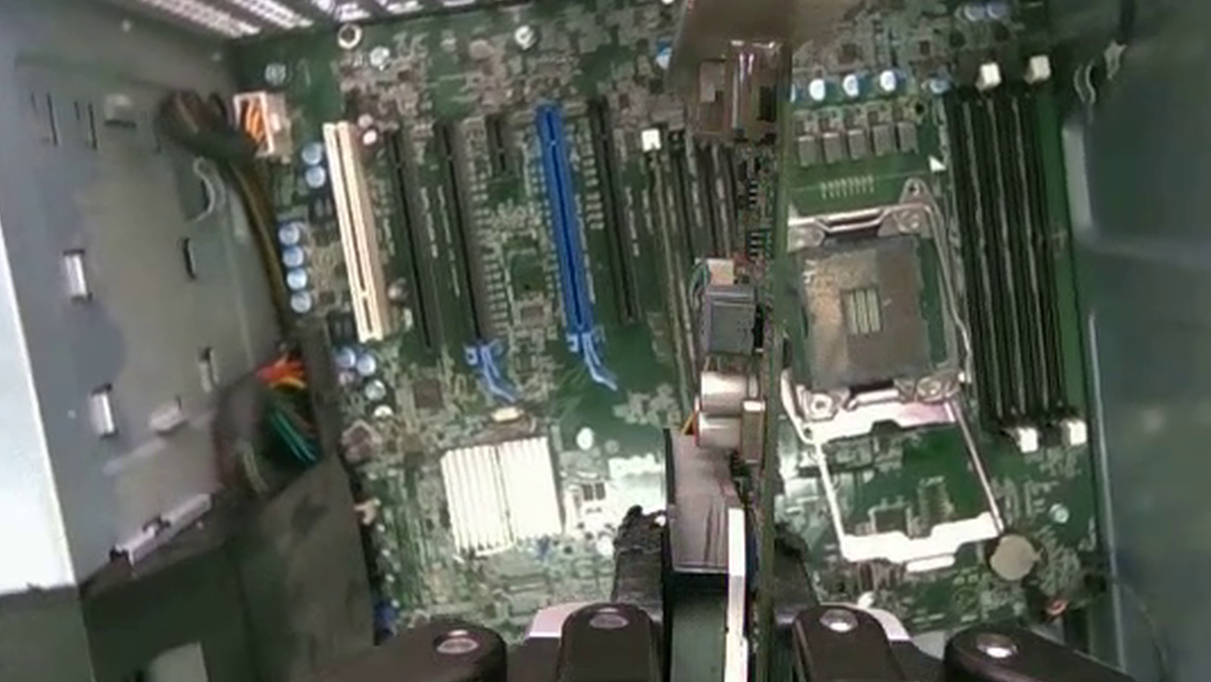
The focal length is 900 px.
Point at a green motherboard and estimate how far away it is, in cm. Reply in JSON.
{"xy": [537, 191], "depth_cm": 35.9}
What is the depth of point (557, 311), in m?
0.363
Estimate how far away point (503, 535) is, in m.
0.364
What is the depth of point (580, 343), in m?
0.355
